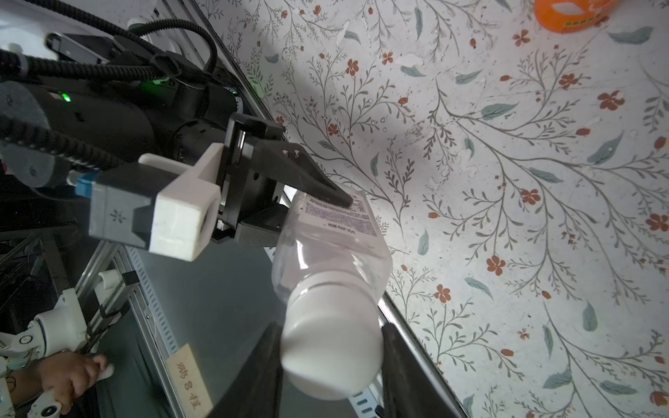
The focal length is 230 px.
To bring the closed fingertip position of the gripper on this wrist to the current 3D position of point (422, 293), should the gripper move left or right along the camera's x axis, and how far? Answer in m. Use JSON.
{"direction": "right", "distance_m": 0.109}

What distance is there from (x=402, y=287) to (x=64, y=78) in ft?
1.156

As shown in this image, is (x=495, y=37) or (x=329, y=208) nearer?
(x=329, y=208)

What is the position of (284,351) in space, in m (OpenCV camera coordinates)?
(-0.016, 0.047, 0.081)

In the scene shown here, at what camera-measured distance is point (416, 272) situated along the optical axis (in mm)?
285

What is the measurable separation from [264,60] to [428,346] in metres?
0.443

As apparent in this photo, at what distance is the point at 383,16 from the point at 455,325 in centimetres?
35.5

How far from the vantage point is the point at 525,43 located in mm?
230

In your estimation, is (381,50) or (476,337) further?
(381,50)

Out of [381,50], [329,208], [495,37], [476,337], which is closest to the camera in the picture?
[329,208]

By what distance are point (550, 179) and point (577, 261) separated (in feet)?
0.249

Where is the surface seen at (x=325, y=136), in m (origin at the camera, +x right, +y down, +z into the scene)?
(-0.008, -0.090, 0.329)

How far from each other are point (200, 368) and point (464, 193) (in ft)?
1.888

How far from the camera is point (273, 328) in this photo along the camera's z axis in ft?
0.289

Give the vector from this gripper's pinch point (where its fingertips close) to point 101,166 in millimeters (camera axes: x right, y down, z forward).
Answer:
(-118, -69, 24)

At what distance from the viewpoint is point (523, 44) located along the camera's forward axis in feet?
0.756

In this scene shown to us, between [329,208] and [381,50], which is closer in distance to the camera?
[329,208]

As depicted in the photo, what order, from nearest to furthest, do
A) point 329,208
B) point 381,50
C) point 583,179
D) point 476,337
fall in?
point 329,208 → point 583,179 → point 476,337 → point 381,50

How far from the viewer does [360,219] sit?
167mm

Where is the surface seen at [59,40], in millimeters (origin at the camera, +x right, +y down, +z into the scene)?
(-222, -124, 190)

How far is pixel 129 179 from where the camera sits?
106mm

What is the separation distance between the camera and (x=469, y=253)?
0.260 meters

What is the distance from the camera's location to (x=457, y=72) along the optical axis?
256 millimetres

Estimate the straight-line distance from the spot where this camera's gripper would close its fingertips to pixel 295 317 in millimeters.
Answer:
24

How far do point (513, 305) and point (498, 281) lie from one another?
0.026 metres

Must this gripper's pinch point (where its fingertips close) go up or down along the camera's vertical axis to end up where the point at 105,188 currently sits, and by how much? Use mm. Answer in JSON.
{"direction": "up", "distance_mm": 57}

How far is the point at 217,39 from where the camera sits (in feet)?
1.361
